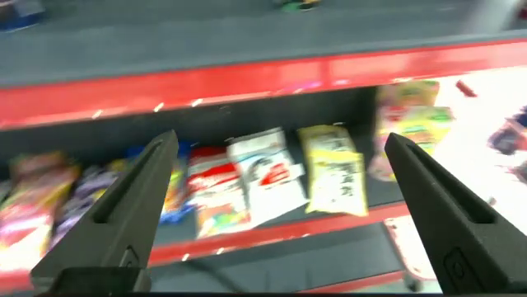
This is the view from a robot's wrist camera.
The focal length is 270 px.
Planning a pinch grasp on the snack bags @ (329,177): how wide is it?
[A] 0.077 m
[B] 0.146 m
[B] 0.146 m
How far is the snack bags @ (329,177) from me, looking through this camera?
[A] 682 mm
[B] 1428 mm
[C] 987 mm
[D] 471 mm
[A] 682 mm
